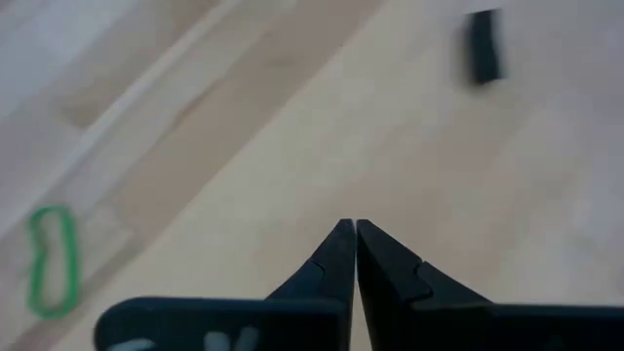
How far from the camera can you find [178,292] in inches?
8.30

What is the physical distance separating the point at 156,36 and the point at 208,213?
14.0 centimetres

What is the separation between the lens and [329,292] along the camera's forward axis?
0.06 meters

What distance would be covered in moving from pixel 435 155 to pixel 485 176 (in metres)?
0.04

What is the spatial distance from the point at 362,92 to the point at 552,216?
16.2 cm

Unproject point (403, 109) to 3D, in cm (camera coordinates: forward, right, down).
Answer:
(23.1, 6.5, -5.1)

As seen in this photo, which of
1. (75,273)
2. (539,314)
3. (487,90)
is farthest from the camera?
(487,90)

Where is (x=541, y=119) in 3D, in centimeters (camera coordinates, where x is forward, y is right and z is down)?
(23.1, 16.8, -4.4)

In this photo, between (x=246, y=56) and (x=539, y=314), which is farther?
(x=246, y=56)

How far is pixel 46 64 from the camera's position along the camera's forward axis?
232mm

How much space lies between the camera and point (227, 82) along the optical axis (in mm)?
232

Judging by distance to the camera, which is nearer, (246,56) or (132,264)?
(132,264)

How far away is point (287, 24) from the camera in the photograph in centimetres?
23.8

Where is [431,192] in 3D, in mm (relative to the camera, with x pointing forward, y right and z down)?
(223, 82, 10)

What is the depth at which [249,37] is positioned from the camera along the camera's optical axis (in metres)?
0.24

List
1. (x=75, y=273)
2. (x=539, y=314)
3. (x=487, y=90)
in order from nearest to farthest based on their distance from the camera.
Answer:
(x=539, y=314) < (x=75, y=273) < (x=487, y=90)

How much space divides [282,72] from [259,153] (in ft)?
0.21

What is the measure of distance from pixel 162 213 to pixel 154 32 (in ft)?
0.45

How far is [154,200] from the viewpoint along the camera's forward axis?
219 millimetres

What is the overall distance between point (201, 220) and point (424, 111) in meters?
0.18

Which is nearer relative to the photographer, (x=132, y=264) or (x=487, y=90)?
(x=132, y=264)

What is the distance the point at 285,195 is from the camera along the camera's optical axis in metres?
0.22

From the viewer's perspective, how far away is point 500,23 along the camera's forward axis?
24.1 centimetres
